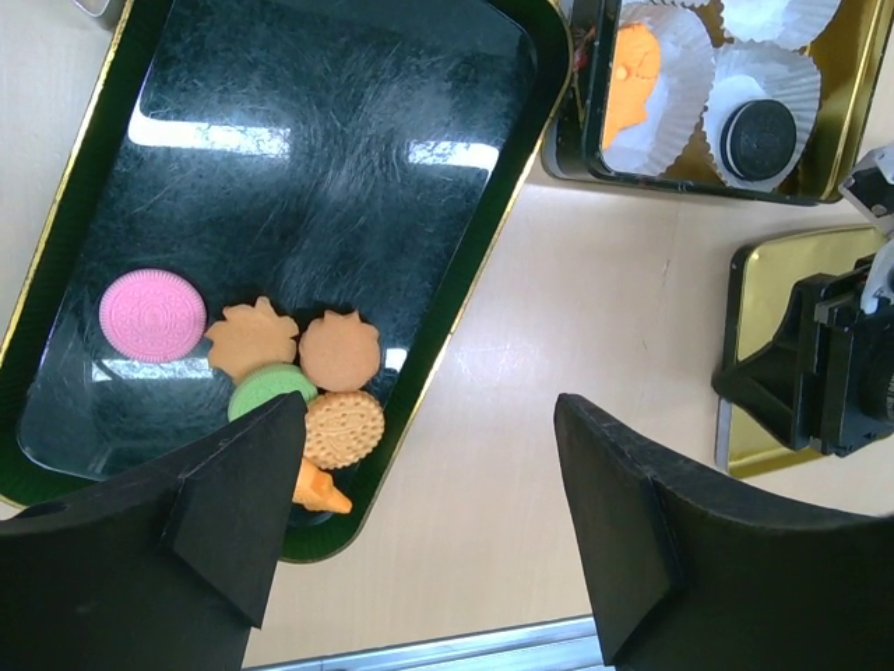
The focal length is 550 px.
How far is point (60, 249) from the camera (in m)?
0.229
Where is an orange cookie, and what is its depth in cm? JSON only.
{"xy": [340, 350], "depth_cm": 27.3}
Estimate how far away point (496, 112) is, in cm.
28.2
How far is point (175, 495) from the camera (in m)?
0.082
